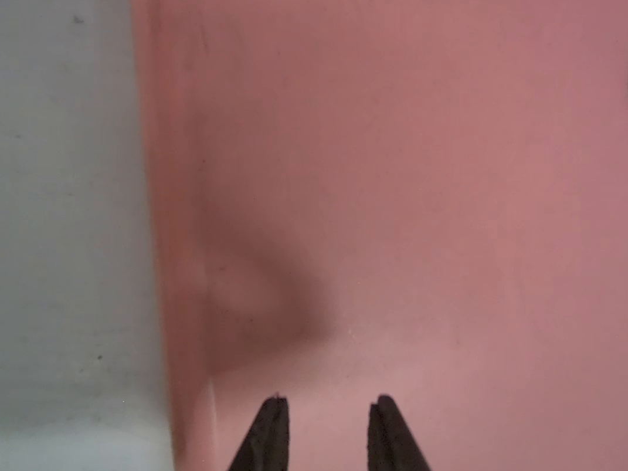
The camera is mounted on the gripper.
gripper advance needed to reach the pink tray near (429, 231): 4 cm
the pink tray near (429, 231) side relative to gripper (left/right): Right
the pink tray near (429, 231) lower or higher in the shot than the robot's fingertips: Higher
